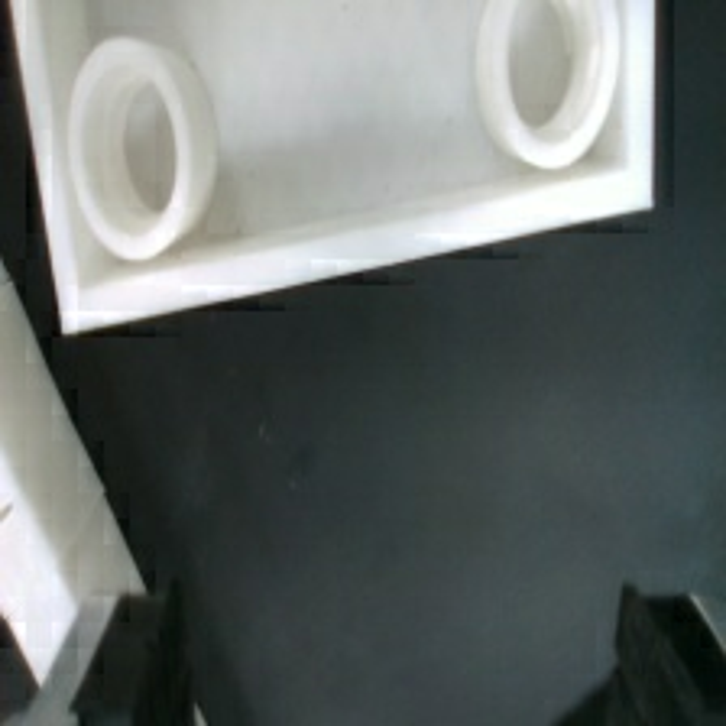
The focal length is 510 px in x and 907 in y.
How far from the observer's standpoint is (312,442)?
176mm

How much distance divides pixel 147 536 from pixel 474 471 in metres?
0.116

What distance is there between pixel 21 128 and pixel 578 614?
0.210 metres

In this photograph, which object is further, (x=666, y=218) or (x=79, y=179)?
(x=666, y=218)

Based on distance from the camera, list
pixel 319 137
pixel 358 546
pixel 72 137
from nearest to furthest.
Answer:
pixel 72 137, pixel 319 137, pixel 358 546

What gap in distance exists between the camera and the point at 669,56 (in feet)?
0.527

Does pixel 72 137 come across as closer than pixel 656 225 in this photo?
Yes

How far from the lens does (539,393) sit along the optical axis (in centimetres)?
17.5

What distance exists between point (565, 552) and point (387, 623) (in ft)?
0.214

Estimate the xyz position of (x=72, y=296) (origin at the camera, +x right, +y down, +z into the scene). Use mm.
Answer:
(-82, -10, 143)

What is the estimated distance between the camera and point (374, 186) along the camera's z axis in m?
0.163

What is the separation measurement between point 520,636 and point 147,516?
135mm

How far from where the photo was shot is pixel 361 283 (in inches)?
6.64

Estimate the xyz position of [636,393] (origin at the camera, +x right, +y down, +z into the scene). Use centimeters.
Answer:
(9.2, 0.7, 17.5)

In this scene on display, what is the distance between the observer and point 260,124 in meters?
0.161

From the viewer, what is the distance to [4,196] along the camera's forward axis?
6.54 inches

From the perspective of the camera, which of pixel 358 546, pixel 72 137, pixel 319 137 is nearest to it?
pixel 72 137

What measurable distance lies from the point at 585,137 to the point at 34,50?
0.490 ft

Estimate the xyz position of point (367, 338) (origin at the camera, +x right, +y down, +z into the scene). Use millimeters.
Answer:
(0, -4, 171)

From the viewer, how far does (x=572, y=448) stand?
17.7 cm

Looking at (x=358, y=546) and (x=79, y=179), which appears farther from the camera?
(x=358, y=546)

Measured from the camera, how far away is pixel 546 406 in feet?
0.575

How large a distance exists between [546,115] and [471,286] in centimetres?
3.7
